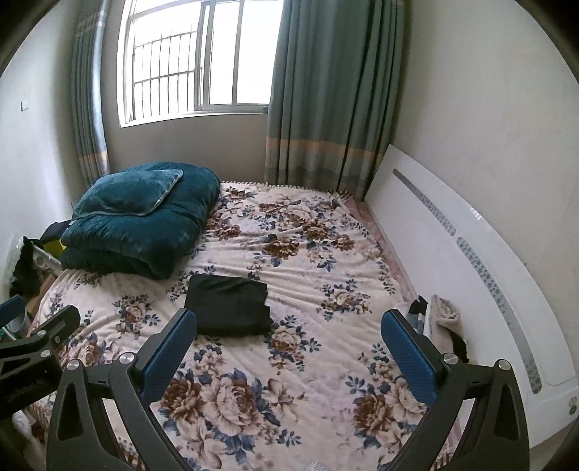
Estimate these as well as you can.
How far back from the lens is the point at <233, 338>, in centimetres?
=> Approx. 67 cm
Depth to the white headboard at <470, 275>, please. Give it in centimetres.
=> Approx. 62 cm
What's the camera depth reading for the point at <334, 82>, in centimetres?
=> Approx. 118 cm
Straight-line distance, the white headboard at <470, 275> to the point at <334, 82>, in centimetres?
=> Approx. 137 cm
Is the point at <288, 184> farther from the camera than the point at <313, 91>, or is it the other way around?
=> The point at <288, 184>
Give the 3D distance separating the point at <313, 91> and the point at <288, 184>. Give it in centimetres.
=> Approx. 73 cm
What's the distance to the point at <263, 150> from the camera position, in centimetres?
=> Approx. 156 cm
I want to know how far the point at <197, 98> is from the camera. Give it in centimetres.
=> Approx. 138 cm
